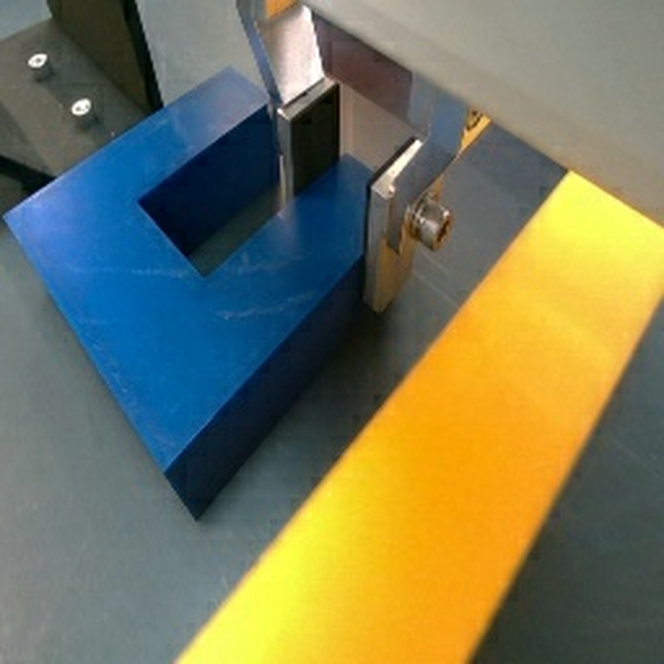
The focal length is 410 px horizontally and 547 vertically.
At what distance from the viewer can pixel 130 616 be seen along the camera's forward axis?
110 mm

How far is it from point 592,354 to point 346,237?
0.07m

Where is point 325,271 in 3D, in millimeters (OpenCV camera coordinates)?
(0, -13, 121)

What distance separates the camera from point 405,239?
0.12 metres

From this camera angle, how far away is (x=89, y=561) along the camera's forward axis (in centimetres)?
11.6

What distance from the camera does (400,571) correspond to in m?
0.08

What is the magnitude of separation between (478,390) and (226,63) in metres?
0.21

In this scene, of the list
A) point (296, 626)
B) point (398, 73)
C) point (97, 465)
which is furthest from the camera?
point (398, 73)

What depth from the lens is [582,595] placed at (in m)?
0.11

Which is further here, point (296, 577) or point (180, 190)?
point (180, 190)

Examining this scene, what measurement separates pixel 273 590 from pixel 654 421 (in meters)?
0.13

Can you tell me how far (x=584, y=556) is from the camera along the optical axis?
0.378 ft

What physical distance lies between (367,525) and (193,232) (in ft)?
0.37

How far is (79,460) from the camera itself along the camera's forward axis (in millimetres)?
130

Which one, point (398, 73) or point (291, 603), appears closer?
point (291, 603)

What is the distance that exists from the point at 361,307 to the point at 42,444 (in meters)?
0.12

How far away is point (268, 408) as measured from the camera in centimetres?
12.0

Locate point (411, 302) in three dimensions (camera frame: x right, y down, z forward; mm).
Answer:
(33, -8, 157)

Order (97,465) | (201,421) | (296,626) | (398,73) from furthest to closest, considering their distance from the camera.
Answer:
(398,73) → (97,465) → (201,421) → (296,626)

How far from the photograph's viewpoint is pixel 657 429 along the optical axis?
0.432 ft

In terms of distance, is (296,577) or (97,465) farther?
(97,465)

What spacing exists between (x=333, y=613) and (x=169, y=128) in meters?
0.14

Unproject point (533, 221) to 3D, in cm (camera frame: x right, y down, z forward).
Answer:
(6.4, -2.5, 12.3)
